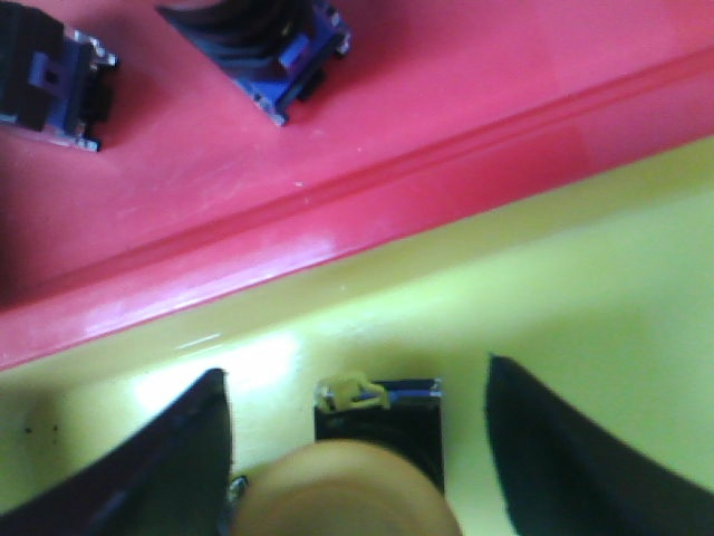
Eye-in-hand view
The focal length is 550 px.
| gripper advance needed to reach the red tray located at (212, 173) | 6.3 cm |
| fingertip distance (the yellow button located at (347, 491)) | 3.2 cm |
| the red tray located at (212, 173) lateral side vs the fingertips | left |
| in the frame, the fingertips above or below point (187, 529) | above |
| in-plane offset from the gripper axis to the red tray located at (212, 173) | left by 4.5 cm and up by 3.6 cm |
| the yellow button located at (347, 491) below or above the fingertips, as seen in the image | below |
